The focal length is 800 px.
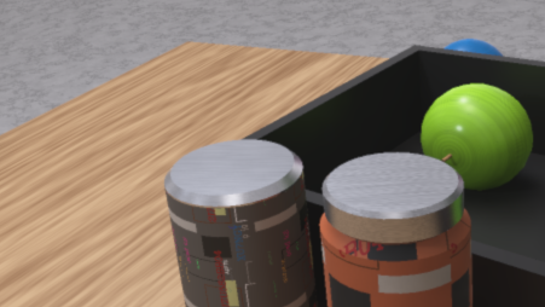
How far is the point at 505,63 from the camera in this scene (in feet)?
2.050

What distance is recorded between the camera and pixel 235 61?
941 millimetres

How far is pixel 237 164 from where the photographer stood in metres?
0.425

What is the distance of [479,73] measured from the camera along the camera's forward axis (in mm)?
643

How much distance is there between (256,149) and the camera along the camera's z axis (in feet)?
1.447

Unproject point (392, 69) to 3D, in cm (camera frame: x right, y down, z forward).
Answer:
(9.5, -6.7, 64.7)

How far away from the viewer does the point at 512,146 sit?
1.823 feet

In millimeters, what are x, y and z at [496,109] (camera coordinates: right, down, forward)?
(150, -30, 556)

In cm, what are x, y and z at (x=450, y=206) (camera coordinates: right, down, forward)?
(7.1, 2.1, 33.1)

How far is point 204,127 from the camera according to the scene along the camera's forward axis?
0.766m

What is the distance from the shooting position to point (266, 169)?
41.7 cm

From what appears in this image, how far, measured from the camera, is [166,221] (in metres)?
0.605
